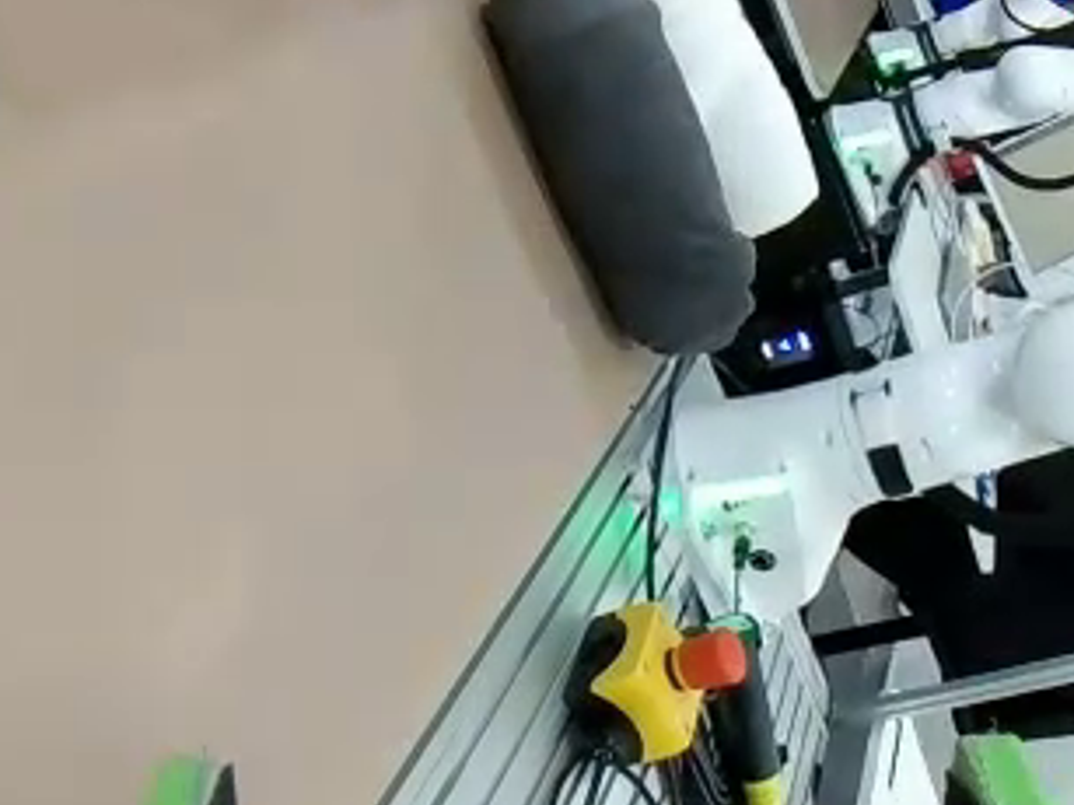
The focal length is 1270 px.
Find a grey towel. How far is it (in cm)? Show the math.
Position in the image: (610, 148)
Edges: (542, 182), (699, 122)
Apparent span = √((699 - 542)² + (182 - 122)²) = 168 px
Physical span ≈ 8.2 cm
Depth = focal length · physical span / apparent span = 1270 · 8.2 / 168 = 62.0 cm
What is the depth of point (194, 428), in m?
0.35
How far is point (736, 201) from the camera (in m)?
0.77
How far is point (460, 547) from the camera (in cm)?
46.1
